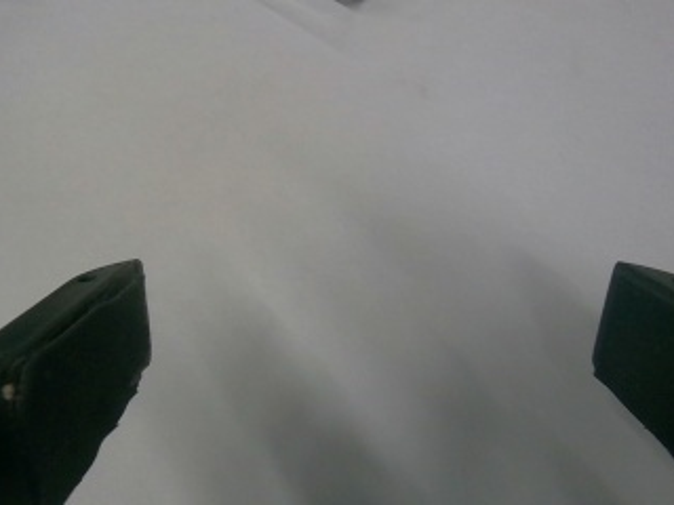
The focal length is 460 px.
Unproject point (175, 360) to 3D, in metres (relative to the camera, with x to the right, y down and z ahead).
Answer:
(-0.049, 0.033, 0.137)

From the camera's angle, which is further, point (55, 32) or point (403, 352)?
point (55, 32)

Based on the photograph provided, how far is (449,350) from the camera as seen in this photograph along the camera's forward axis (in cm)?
13.2

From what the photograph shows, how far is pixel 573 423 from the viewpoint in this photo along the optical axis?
0.395 feet

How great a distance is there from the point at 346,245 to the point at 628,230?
89mm

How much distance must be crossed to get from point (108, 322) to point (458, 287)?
101 millimetres

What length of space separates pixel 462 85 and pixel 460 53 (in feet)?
0.063

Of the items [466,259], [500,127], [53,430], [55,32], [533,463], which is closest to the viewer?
[53,430]

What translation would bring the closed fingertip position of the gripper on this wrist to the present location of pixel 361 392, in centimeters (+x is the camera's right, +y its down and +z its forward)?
(0.1, 3.3, 1.6)

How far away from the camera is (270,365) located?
5.29 inches

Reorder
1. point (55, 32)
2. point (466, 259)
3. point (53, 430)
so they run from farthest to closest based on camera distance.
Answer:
point (55, 32), point (466, 259), point (53, 430)

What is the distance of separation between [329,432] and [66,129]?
0.548 ft

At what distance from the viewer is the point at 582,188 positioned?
15.6cm

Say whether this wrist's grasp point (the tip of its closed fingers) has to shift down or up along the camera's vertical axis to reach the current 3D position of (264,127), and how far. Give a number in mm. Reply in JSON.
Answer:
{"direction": "up", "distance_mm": 56}

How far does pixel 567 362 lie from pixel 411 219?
0.063 meters

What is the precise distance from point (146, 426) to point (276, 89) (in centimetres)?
13.7

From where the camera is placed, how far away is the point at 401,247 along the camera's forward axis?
0.493 ft

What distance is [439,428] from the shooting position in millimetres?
122

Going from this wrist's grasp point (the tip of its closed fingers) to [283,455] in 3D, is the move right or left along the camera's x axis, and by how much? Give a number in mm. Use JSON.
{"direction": "left", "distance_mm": 20}

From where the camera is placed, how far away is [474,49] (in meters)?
0.194

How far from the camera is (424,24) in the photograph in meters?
0.205

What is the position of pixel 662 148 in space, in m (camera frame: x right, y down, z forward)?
(0.113, -0.036, 0.161)

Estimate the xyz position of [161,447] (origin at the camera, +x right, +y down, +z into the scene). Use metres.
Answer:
(-0.049, 0.054, 0.125)

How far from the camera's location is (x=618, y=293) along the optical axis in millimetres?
86

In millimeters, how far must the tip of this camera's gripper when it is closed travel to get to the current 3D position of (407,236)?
45

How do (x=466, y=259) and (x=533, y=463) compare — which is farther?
(x=466, y=259)

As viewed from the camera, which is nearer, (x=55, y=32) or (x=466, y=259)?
(x=466, y=259)
